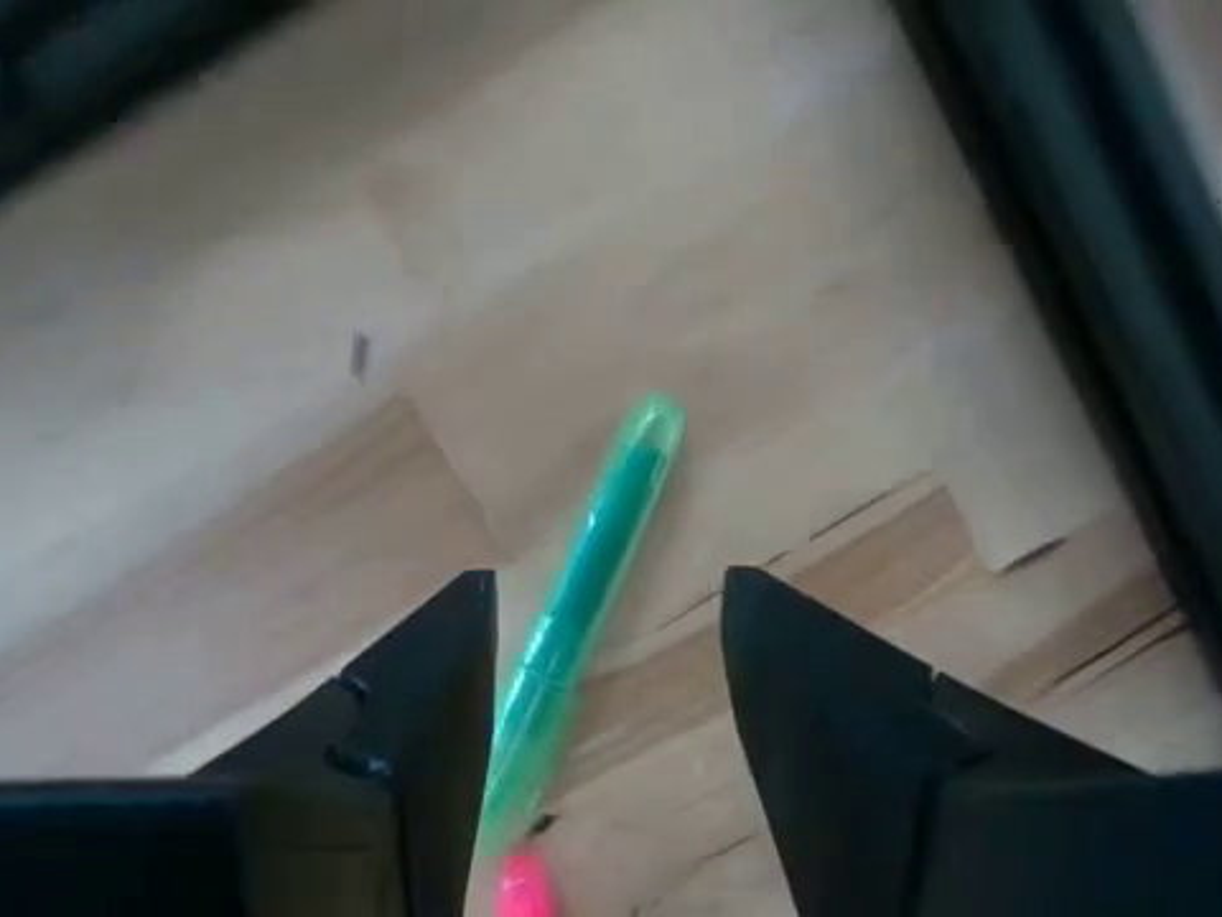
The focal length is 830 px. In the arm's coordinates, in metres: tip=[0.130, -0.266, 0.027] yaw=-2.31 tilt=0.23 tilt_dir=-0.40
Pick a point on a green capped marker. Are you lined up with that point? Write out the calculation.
Green capped marker: pixel (579, 592)
Spot straight below the gripper: (611, 536)
Offset right in the picture ≈ -0.005 m
Offset up in the picture ≈ -0.010 m
Picture right, in the arm's axes = (cos(yaw), sin(yaw)) = (cos(-2.31), sin(-2.31)) = (-0.674, -0.739)
Picture up, in the arm's axes = (-sin(yaw), cos(yaw)) = (0.739, -0.674)
Move = offset right × picture right + offset up × picture up = -0.005 × (-0.674, -0.739) + (-0.010) × (0.739, -0.674) = (-0.004, 0.010) m
Target = tip + move = (0.130, -0.266) + (-0.004, 0.010) = (0.126, -0.256) m
Distance to move = √((-0.004)² + 0.010²) = 0.011 m
Lined up (within 0.02 m)? 0.011 < 0.02, so yes
